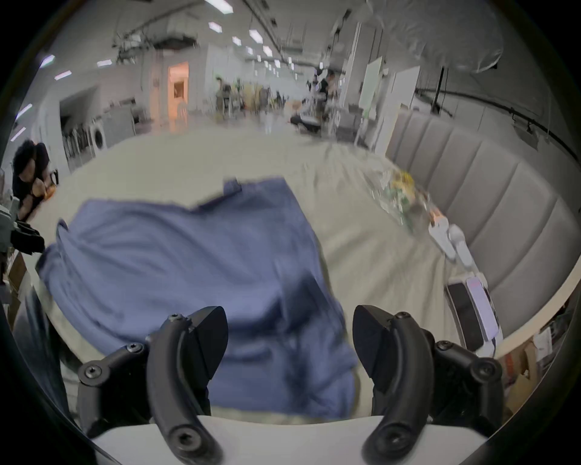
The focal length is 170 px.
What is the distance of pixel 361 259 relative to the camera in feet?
0.93

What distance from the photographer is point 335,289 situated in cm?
23.7

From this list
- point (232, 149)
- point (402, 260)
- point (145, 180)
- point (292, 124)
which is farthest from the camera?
point (292, 124)

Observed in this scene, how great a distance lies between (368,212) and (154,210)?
1.602 ft

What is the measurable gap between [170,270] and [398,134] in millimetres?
1144

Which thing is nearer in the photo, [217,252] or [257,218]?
[217,252]

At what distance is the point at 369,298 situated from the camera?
0.752 ft

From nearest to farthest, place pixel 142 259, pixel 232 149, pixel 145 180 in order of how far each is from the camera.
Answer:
pixel 142 259, pixel 145 180, pixel 232 149

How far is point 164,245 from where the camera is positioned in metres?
0.25

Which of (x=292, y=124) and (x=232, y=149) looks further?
(x=292, y=124)

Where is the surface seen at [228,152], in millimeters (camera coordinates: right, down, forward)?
(-233, -301, 571)

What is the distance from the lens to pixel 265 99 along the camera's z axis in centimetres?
499.1

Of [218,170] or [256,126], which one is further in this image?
[256,126]

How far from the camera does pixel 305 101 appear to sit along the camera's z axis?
332.5 centimetres

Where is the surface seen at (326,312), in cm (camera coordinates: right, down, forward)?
(4.5, 9.9, 19.6)

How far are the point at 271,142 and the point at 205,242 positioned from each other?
0.65m

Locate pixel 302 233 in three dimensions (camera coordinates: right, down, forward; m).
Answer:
(0.020, 0.001, 0.291)

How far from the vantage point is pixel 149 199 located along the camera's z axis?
320mm

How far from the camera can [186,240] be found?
261mm

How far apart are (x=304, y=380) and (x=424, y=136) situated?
36.91 inches

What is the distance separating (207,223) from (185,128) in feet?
15.97

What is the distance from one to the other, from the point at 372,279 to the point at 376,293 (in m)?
0.03

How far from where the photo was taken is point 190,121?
401.3 cm
